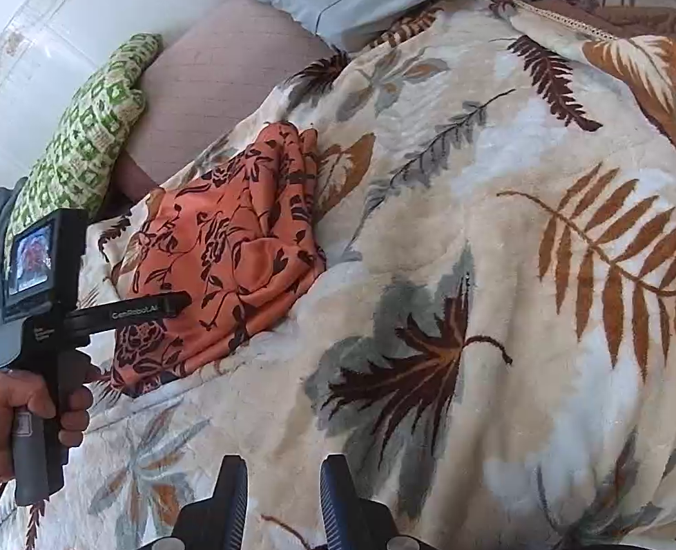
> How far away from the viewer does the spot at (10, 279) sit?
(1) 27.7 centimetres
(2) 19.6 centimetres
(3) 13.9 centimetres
(1)
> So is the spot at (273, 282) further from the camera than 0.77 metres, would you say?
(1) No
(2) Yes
(1)
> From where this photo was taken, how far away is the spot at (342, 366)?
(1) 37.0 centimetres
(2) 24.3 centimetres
(2)
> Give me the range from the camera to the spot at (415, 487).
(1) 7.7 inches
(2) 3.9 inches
(1)
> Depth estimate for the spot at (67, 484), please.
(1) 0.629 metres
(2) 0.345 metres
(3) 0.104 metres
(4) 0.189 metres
(2)
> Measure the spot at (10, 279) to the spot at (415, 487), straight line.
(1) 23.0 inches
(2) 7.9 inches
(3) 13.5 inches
(3)
